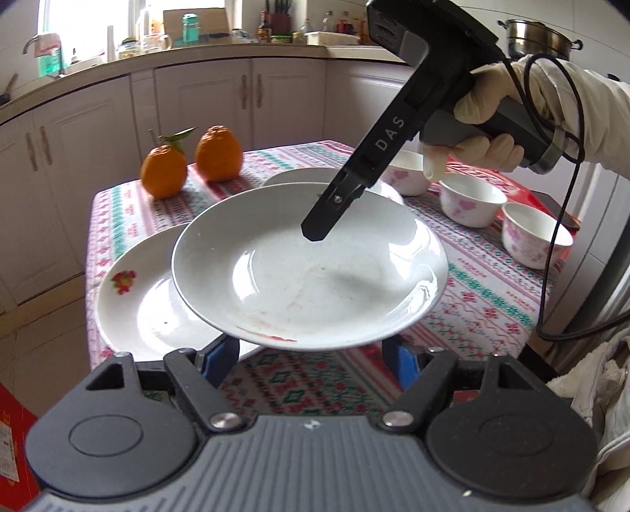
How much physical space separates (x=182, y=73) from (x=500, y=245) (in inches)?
39.87

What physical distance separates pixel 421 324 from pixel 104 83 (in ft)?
3.377

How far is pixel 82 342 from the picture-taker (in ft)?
2.478

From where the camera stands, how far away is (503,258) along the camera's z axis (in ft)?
1.012

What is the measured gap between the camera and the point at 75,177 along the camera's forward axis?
69.9 cm

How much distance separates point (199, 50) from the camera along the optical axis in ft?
2.365

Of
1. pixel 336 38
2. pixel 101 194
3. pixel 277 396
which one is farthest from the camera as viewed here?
pixel 336 38

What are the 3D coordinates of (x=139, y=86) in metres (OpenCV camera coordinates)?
(-0.560, -0.573, 0.690)

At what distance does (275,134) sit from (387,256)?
1.089m

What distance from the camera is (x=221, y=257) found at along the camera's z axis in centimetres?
18.5

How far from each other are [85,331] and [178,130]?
784 mm

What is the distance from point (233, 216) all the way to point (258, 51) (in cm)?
98.4

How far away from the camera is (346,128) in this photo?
1.145 meters

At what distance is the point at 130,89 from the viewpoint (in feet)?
2.219

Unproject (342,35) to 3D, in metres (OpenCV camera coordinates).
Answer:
(0.127, -1.024, 1.015)

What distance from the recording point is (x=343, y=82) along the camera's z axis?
104.1 cm

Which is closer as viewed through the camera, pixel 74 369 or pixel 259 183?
pixel 259 183

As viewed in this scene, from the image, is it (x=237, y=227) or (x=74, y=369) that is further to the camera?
(x=74, y=369)

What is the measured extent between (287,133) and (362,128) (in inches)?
12.39

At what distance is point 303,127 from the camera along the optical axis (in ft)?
3.872

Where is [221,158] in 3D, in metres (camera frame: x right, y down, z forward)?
(-0.139, -0.159, 0.405)

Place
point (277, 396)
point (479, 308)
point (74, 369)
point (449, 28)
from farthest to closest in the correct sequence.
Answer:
point (74, 369) → point (479, 308) → point (277, 396) → point (449, 28)
